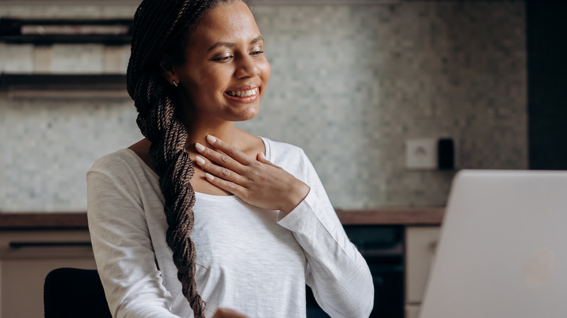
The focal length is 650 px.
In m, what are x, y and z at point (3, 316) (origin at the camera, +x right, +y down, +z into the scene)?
(-0.82, 0.46, 1.93)

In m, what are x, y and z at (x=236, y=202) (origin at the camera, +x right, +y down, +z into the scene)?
(-0.08, 0.08, 1.15)

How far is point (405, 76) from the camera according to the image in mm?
2550

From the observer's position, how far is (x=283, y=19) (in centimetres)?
255

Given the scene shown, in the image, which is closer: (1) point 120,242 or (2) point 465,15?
(1) point 120,242

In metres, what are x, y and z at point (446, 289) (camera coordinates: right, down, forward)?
(0.16, 0.13, 0.63)

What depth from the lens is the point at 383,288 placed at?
197 cm

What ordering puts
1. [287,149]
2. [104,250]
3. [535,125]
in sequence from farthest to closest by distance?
1. [535,125]
2. [287,149]
3. [104,250]

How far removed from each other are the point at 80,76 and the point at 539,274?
2.08 meters

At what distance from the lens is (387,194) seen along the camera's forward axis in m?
2.54

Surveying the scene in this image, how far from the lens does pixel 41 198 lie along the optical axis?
8.13 ft

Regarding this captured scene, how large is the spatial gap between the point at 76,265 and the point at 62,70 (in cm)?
88

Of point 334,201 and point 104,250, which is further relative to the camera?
point 334,201

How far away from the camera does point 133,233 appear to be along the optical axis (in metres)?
1.02

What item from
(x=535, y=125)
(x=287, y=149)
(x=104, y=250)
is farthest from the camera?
(x=535, y=125)

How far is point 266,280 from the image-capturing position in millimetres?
1120

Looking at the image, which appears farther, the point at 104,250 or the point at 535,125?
the point at 535,125

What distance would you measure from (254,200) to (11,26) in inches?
67.0

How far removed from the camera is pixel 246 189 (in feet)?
3.75

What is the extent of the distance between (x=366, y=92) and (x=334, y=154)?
275 mm

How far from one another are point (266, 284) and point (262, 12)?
1.64m

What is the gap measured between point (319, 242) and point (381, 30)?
1.61 meters

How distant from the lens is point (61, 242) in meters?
1.96
